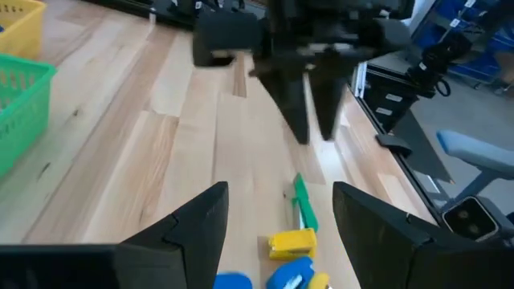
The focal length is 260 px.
From the wrist camera view, how far is the green basket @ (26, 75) from the fingertips?
A. 75 mm
B. 137 mm
C. 250 mm
D. 457 mm
C.

